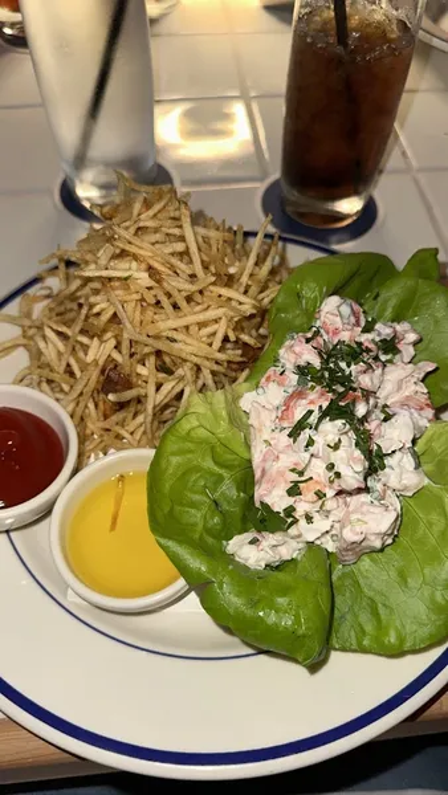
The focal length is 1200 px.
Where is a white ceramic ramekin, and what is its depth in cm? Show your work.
Pixel: (66, 514)
Edge pixels: (89, 464), (121, 612)
Size in pixels = √((121 − 89)² + (612 − 464)²) = 151 px
Real size ≈ 6.9 cm
Distance from the camera = focal length × real size / size in pixels = 1200 × 6.9 / 151 = 54.8 cm
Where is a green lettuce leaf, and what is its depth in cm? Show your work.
Pixel: (220, 514)
Edge pixels: (172, 424), (302, 663)
Size in pixels = √((302 − 172)² + (663 − 424)²) = 272 px
Real size ≈ 11.8 cm
Distance from the camera = focal length × real size / size in pixels = 1200 × 11.8 / 272 = 52.1 cm
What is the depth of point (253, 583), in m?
0.504
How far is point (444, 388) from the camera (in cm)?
56.3
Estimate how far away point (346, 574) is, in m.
0.520
